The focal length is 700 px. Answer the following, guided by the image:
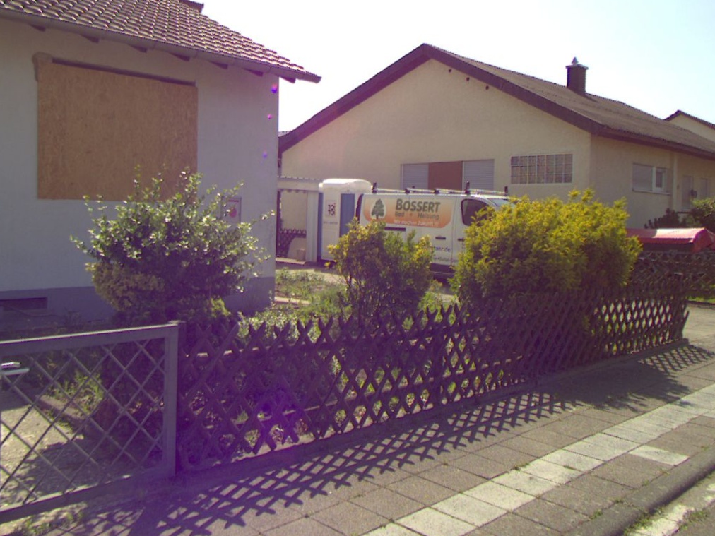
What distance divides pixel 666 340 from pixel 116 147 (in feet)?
23.6

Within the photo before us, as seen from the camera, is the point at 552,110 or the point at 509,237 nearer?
the point at 509,237

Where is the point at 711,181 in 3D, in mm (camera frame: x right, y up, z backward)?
(12856, 3128, -28019)

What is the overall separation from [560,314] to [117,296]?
13.9 ft

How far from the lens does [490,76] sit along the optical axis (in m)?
20.1

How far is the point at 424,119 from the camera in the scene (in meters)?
22.3

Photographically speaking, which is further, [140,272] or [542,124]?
[542,124]

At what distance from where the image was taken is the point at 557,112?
63.9 ft

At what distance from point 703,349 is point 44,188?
7.99 metres

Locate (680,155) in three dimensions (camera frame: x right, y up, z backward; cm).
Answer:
(983, 339, -2329)

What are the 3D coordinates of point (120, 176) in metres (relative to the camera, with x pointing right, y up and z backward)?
(-3.01, 1.12, -8.57)

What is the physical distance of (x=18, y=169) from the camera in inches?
297

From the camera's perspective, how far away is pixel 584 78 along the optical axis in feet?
90.1

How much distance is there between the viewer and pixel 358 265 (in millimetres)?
8220

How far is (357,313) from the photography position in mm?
7893

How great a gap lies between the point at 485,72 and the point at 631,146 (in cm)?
457

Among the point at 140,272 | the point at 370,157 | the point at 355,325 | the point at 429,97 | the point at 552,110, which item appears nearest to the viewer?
the point at 140,272

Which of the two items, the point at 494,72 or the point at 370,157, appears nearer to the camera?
the point at 494,72

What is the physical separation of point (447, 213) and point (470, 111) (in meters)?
7.08

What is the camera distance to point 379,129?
23.5 m

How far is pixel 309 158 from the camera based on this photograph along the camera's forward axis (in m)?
25.7

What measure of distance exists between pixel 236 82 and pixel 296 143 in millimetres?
16271

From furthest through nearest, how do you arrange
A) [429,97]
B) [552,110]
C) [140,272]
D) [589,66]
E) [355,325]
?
[589,66]
[429,97]
[552,110]
[355,325]
[140,272]
